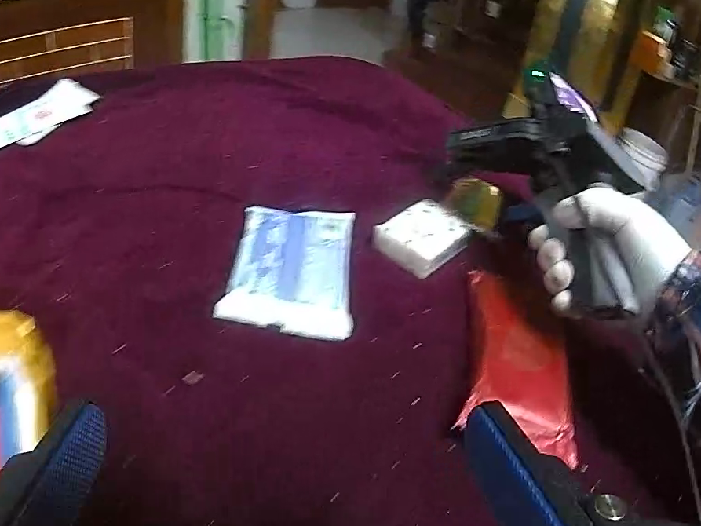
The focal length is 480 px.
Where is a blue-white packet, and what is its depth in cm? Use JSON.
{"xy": [293, 268], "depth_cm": 34.7}
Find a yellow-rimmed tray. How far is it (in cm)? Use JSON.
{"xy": [34, 346], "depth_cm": 24.5}
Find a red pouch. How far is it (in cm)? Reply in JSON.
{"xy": [521, 363], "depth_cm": 28.6}
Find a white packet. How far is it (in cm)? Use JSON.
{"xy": [421, 237], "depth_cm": 38.4}
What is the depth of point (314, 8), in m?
4.394
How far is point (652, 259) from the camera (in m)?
0.229
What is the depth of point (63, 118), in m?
0.517
